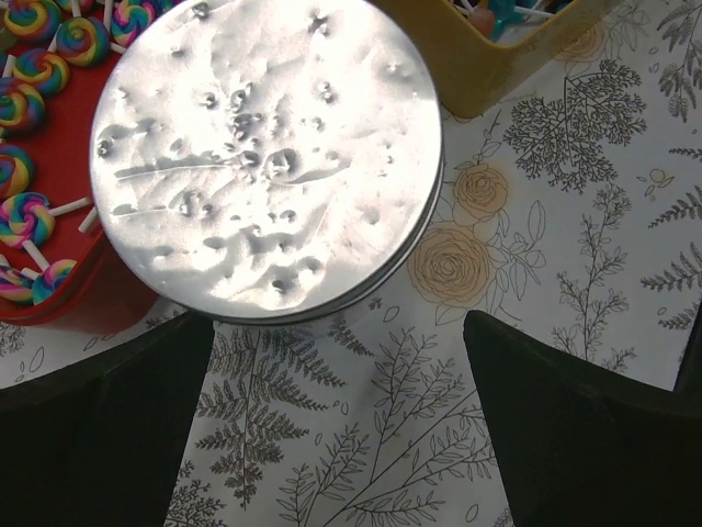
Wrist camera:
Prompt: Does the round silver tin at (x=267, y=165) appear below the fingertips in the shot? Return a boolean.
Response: false

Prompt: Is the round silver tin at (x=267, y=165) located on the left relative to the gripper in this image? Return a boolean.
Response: true

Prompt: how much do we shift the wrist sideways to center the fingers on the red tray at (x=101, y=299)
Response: left 0.09 meters

